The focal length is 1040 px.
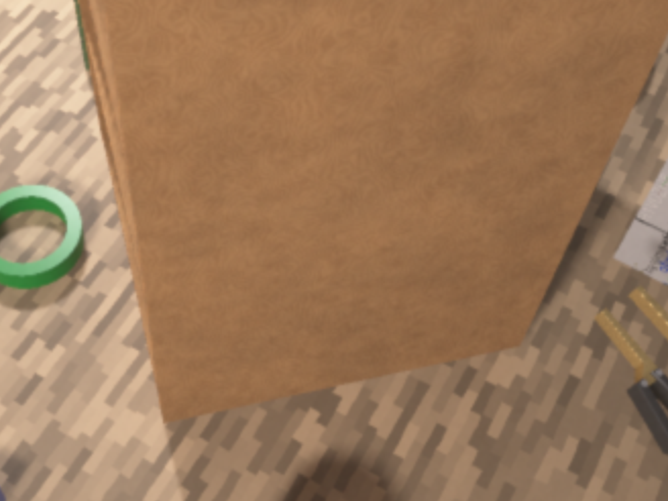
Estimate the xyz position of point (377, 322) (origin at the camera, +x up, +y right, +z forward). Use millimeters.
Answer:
(-56, 32, 830)

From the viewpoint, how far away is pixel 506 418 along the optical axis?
0.908 meters

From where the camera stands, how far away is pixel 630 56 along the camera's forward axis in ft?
2.073

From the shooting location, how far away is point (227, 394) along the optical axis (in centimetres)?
86.3

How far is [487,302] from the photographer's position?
85.5 cm

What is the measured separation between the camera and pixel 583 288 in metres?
0.984

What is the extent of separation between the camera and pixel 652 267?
0.985 metres

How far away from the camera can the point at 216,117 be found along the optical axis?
564mm

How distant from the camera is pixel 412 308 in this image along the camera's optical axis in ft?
2.712

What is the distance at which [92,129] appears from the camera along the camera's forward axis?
3.414 ft
